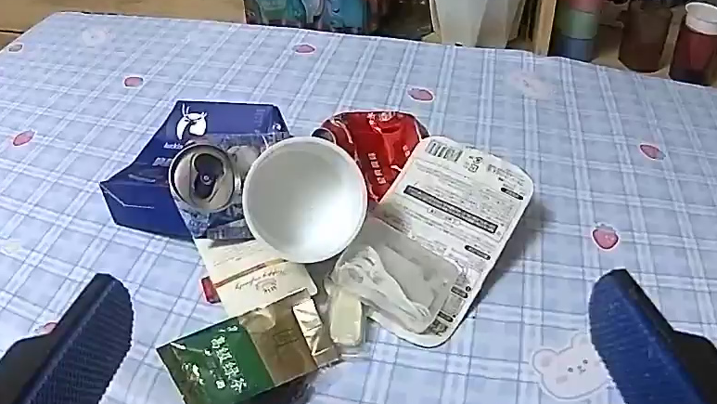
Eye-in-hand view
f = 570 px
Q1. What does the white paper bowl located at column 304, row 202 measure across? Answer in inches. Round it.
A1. About 3 inches

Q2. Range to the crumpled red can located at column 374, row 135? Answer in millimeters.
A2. About 511 millimeters

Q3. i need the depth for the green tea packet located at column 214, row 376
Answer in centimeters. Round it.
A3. About 33 centimeters

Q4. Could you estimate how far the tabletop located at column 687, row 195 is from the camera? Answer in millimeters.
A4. About 506 millimeters

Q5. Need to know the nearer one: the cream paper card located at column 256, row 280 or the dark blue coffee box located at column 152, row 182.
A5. The cream paper card

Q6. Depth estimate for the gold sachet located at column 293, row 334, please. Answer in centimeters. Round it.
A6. About 36 centimeters

